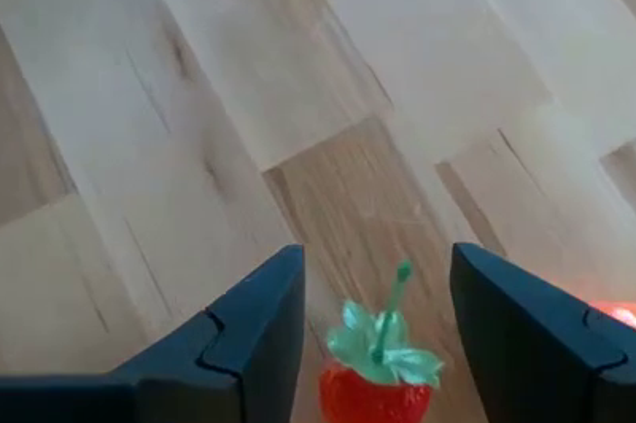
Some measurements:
Seen from the hand camera, aiming at the small red fruit located at 374,393 calls for a shift down.
Lining my fingers up with the small red fruit located at 374,393 takes a sideways move of 0.3 cm left.
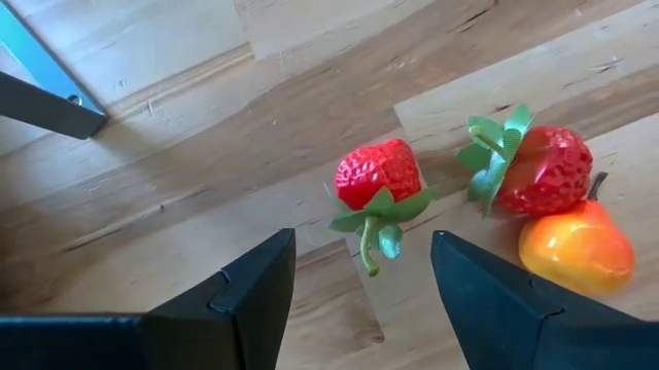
Seen from the hand camera, aiming at the red strawberry located at 378,176 calls for a shift up.
Lining my fingers up with the red strawberry located at 378,176 takes a sideways move of 0.5 cm right.
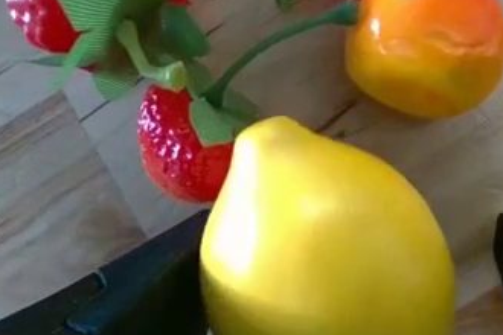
Seen from the hand camera, aiming at the orange fruit located at 426,37 calls for a shift up.
Lining my fingers up with the yellow lemon located at 328,271 takes a sideways move of 0.7 cm left.
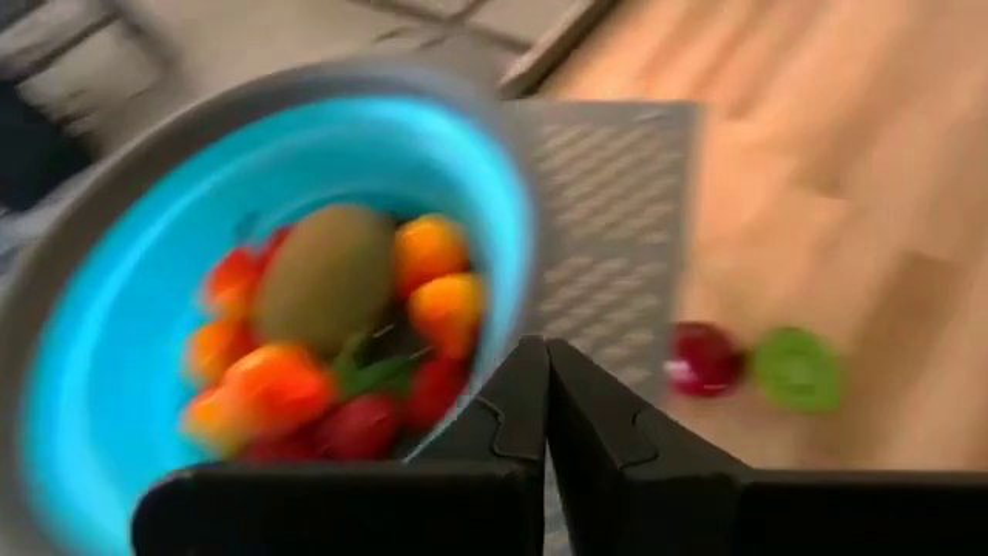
Lining my fingers up with the brownish-green kiwi located at 323,278 takes a sideways move of 7.8 cm left.
